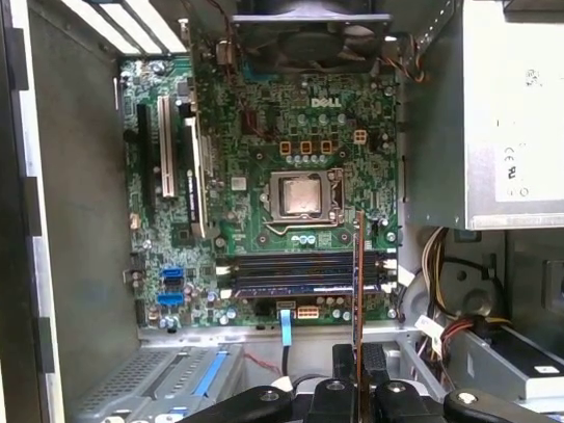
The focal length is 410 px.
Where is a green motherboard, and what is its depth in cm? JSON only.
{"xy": [295, 154], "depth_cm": 37.1}
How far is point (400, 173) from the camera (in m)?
0.384
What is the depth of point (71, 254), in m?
0.284
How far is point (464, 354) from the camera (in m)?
0.348
